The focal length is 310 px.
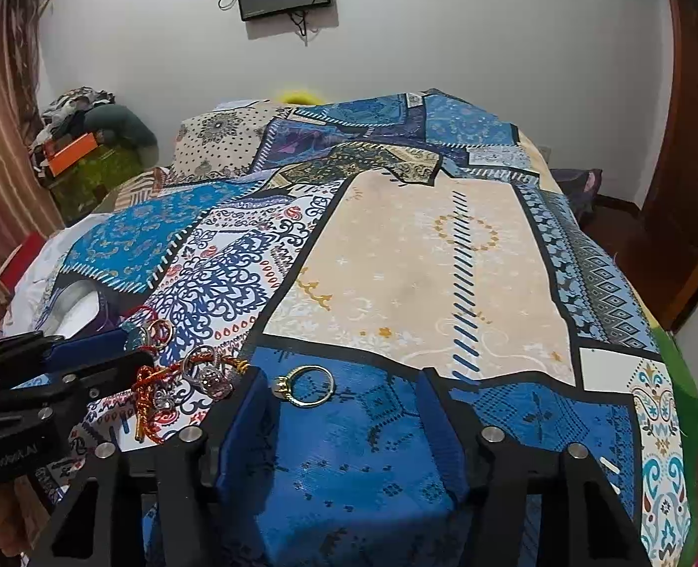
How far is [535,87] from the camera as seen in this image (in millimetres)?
1039

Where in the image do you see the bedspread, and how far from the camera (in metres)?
[412,268], 0.191 metres

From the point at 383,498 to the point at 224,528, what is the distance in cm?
5.1

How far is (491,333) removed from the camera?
14.8 centimetres

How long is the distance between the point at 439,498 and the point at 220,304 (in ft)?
0.469

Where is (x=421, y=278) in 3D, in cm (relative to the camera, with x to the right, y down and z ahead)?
(4.4, -0.3, 18.5)

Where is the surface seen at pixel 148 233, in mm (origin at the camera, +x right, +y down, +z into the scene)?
(-236, -62, 304)

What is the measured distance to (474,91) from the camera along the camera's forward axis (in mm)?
1132

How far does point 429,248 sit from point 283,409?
150 millimetres

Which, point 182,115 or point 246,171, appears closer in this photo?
point 246,171

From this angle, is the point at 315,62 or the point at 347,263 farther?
the point at 315,62

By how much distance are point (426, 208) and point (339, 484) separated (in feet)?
0.745

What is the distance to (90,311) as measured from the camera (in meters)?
0.195

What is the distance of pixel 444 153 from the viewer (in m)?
0.481

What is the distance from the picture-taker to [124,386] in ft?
0.365

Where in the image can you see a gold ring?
(308, 385)

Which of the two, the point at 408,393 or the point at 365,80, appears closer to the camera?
the point at 408,393

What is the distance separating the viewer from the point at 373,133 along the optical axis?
0.592m

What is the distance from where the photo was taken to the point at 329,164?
1.328 feet
